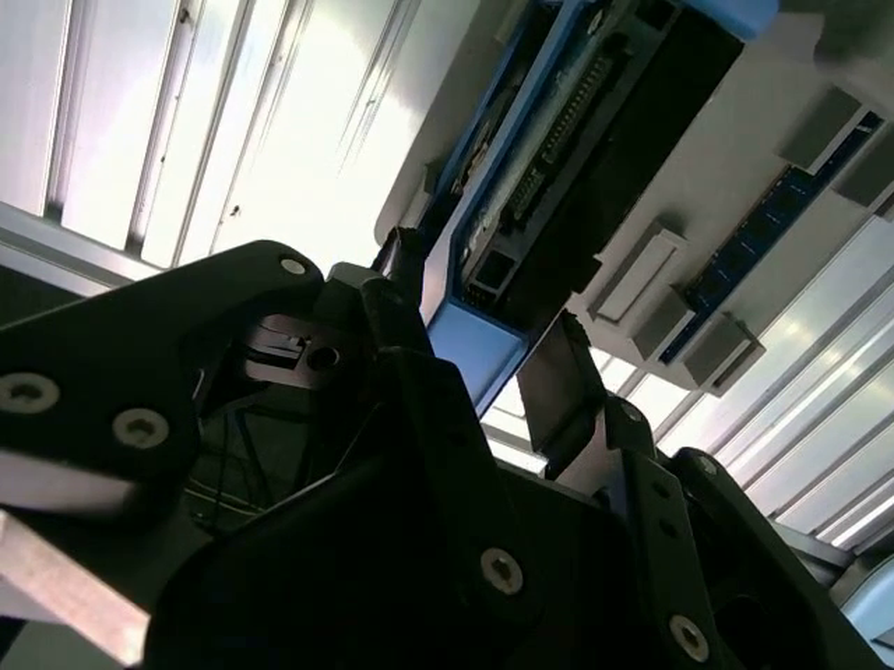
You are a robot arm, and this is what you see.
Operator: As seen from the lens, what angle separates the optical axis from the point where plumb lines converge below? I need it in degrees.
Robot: About 31°
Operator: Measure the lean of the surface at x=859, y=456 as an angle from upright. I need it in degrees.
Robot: About 90°
